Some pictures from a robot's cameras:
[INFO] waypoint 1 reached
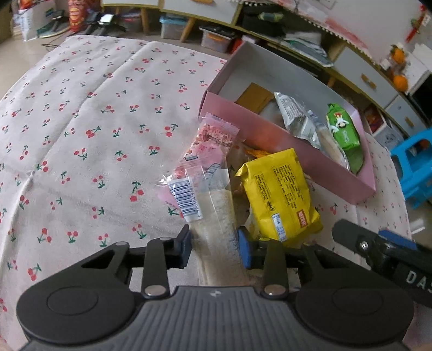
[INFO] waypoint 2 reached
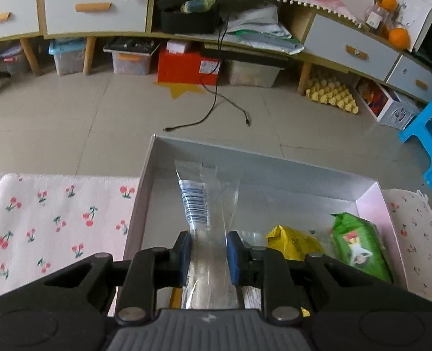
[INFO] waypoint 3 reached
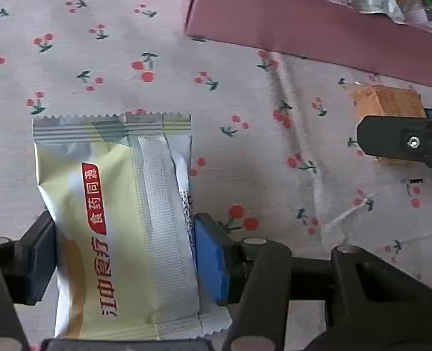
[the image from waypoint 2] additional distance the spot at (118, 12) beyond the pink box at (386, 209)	42.6 centimetres.
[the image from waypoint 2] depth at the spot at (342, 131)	96.3 centimetres.
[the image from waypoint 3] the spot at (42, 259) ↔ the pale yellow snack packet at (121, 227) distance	3.5 centimetres.
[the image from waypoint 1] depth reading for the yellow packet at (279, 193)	15.7 centimetres.
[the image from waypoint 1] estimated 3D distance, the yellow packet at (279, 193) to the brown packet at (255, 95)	16.3 centimetres.
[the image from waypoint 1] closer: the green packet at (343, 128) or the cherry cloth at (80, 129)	The cherry cloth.
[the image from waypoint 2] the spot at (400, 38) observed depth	76.8 centimetres.
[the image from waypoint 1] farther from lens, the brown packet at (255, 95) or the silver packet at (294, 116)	The brown packet.
